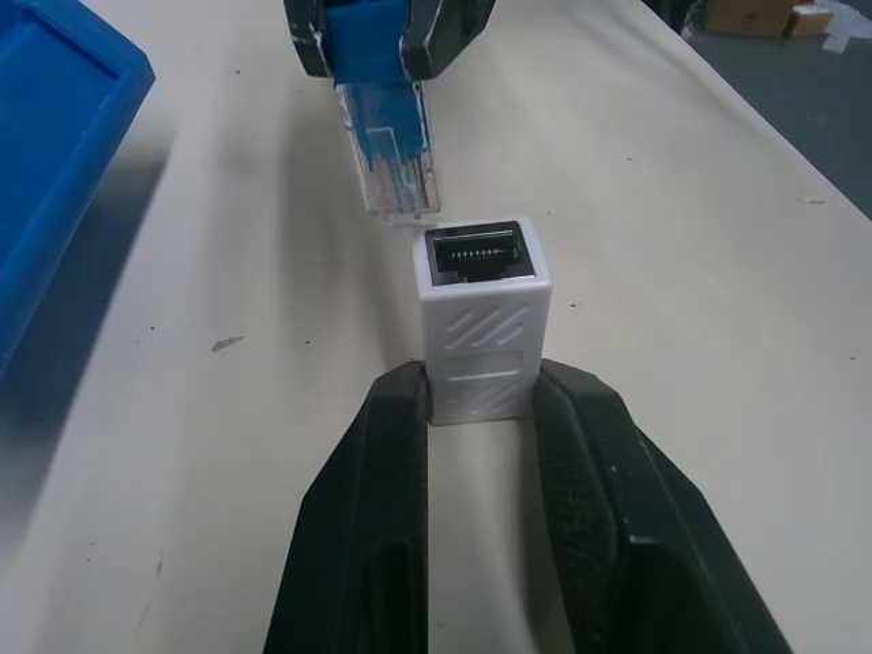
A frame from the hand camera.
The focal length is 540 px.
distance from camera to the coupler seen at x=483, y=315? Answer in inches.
3.3 in

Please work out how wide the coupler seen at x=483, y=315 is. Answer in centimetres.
1.9 cm

